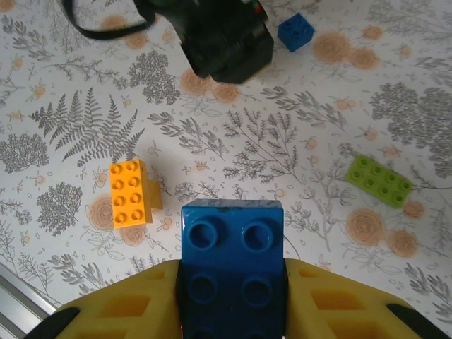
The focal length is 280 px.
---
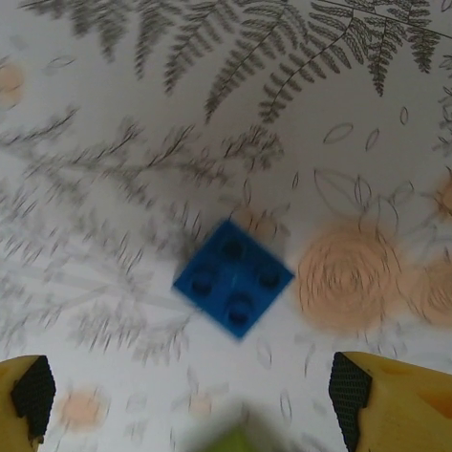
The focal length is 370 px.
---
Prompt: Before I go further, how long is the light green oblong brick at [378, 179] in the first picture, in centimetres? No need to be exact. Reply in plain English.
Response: Roughly 6 cm.

